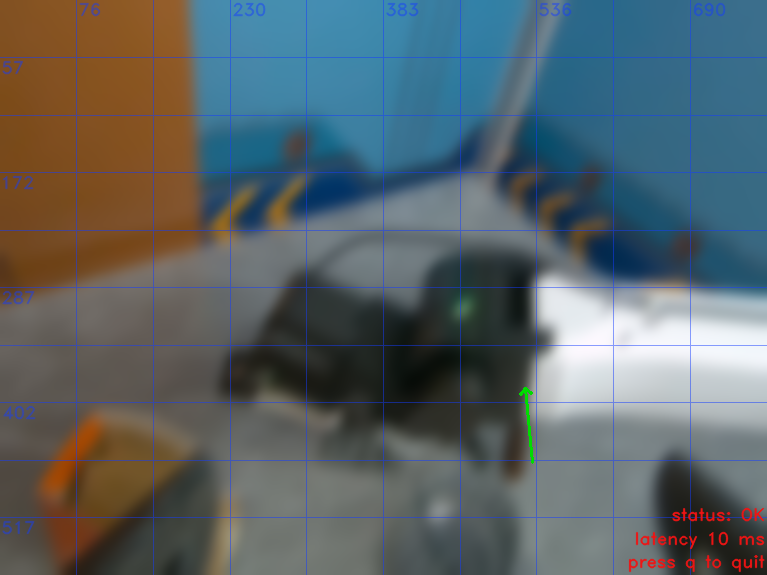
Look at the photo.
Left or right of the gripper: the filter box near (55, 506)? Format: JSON {"result": "left"}
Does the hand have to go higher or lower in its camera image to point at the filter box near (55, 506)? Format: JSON {"result": "down"}
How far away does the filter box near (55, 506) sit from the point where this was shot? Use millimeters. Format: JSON {"result_mm": 287}
